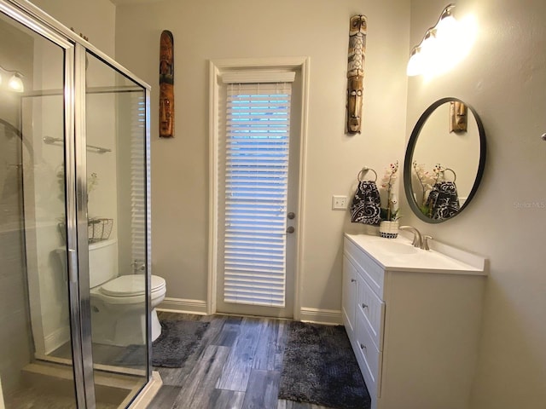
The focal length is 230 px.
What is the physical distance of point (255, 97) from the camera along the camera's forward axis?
2004mm

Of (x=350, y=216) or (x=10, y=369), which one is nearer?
(x=10, y=369)

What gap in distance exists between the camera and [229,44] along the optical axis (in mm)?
2006

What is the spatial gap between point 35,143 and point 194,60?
4.40 feet

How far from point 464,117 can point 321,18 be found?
4.55ft

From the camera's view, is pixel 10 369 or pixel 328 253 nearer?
pixel 10 369

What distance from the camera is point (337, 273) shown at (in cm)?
203

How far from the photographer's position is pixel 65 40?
3.04ft

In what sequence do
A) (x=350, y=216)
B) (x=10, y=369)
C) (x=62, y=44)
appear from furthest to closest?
(x=350, y=216), (x=10, y=369), (x=62, y=44)

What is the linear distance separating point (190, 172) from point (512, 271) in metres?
2.17

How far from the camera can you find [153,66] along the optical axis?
6.87 feet

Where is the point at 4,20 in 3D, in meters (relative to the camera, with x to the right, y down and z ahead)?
(-1.18, -0.81, 1.03)

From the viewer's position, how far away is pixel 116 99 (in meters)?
1.63

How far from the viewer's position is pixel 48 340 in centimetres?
134

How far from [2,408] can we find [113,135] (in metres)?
1.51

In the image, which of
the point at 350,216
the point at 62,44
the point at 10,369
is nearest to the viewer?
the point at 62,44

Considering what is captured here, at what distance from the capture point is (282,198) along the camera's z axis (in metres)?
2.04

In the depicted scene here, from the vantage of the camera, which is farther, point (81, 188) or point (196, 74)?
point (196, 74)

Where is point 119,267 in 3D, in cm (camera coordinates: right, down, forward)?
(-112, 46, 170)

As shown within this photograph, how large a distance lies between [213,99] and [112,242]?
140 centimetres

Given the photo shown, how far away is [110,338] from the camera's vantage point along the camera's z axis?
4.83 feet

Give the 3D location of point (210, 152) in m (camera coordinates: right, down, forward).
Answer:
(-0.55, -0.45, 2.05)

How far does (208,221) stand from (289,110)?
120 cm
